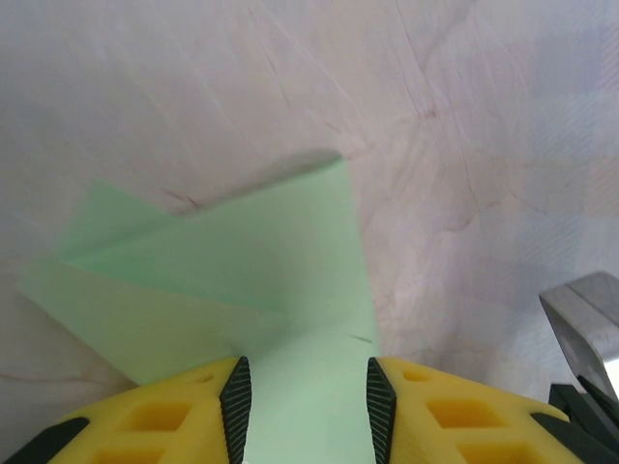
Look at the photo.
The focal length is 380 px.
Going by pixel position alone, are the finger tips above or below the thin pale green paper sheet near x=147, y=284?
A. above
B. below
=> B
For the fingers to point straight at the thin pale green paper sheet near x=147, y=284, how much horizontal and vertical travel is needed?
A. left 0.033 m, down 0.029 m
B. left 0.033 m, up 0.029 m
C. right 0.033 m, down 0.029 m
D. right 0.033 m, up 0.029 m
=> B
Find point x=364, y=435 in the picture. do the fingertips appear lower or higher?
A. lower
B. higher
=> B
